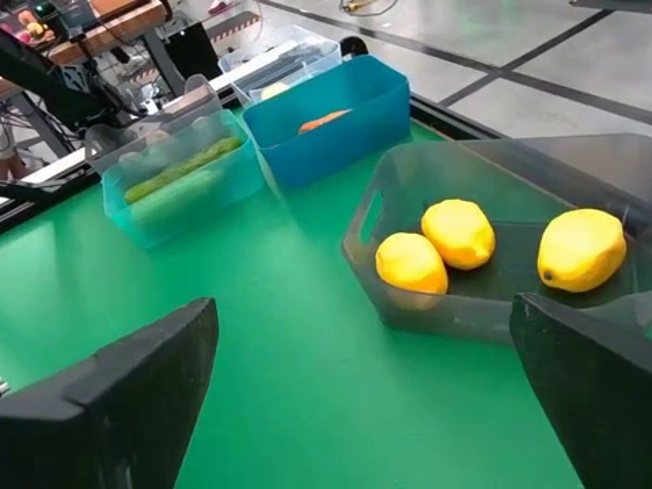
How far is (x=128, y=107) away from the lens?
0.70 meters

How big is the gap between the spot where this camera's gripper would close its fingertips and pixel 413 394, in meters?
0.23

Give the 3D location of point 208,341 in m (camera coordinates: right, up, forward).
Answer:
(-0.027, -0.022, 0.101)

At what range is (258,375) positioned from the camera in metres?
0.36

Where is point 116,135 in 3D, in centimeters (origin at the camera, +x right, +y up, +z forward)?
(-33.3, 17.3, 69.2)

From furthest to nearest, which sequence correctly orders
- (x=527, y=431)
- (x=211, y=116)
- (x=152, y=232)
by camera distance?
(x=211, y=116) → (x=152, y=232) → (x=527, y=431)

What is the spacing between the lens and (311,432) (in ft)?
1.04

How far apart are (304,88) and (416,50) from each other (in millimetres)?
2676

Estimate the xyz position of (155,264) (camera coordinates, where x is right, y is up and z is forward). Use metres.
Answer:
(-0.202, -0.023, 0.519)

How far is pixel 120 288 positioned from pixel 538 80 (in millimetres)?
2407

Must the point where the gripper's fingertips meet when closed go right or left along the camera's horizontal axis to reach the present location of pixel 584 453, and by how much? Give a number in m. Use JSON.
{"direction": "right", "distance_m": 0.040}

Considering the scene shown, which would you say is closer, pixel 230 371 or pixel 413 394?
pixel 413 394

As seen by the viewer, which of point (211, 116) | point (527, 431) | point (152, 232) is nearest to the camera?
point (527, 431)

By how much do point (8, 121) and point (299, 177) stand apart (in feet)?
8.37

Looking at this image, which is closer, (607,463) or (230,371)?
(607,463)

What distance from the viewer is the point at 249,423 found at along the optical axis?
1.104 feet

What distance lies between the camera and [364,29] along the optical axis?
3.47 metres

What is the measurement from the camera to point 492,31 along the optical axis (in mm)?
2843

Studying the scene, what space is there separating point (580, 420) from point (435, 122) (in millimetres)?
500

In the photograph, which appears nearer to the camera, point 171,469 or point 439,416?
point 171,469

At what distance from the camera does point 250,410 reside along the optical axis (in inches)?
13.54

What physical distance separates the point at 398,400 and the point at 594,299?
0.504 feet

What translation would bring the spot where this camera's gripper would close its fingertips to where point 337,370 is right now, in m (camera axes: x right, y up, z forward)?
(0.001, -0.079, 0.238)

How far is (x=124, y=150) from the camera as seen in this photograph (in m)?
0.60

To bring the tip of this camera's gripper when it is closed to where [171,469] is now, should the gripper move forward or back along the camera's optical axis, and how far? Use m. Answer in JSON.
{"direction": "back", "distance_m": 0.025}

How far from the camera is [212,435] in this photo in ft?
1.11

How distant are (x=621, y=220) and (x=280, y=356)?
0.28m
